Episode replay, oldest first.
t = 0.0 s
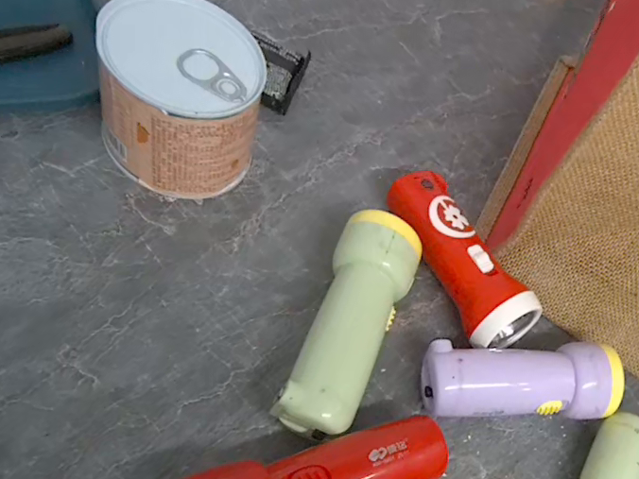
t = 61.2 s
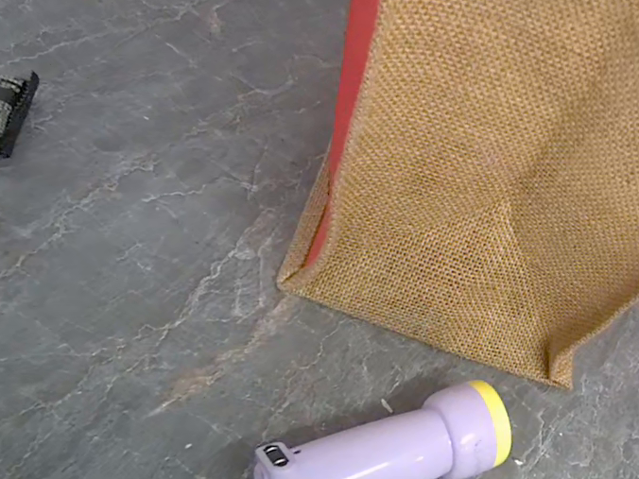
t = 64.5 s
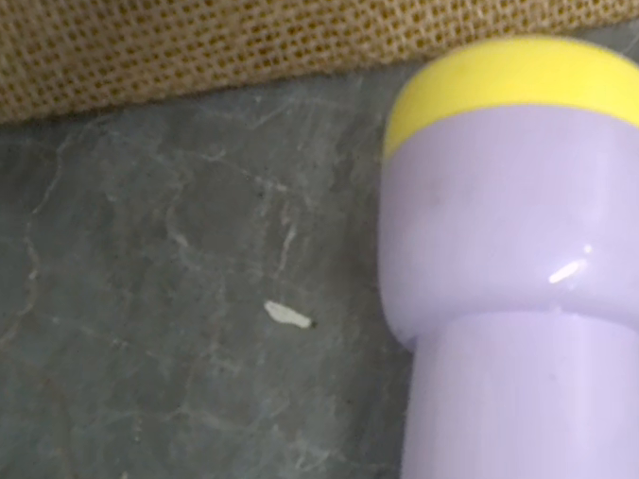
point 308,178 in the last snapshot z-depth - 13.2 cm
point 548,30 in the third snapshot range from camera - 13.4 cm
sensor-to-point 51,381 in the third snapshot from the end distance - 33.3 cm
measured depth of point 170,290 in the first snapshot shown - 36.9 cm
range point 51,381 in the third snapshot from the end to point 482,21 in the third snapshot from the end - 41.6 cm
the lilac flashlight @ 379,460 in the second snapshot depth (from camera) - 29.3 cm
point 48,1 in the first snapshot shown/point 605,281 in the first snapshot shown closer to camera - Point 605,281 in the first snapshot shown
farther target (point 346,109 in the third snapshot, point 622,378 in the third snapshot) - Point 346,109 in the third snapshot
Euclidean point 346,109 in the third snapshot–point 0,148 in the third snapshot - 6.3 cm
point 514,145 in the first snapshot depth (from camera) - 49.3 cm
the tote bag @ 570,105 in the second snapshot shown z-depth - 28.1 cm
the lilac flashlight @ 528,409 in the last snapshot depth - 7.4 cm
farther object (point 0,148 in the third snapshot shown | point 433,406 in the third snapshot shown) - Point 0,148 in the third snapshot shown
